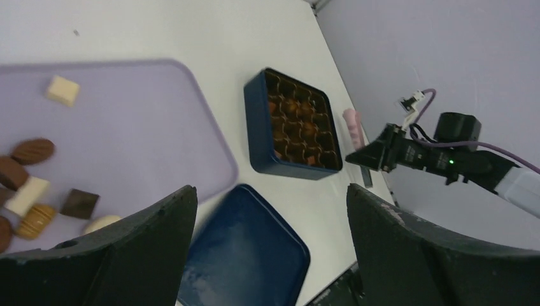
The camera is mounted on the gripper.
> How much more must the gripper move forward for its fingers to be level with the lilac tray at <137, 138> (centimetres)?
about 16.1 cm
> Project the fingertip-to-chocolate at <79, 204> vector onto the approach axis: how long is it (centimetres)?
about 5.6 cm
> sideways offset the lilac tray at <137, 138> vs gripper
[centimetres]
left by 17.3 cm
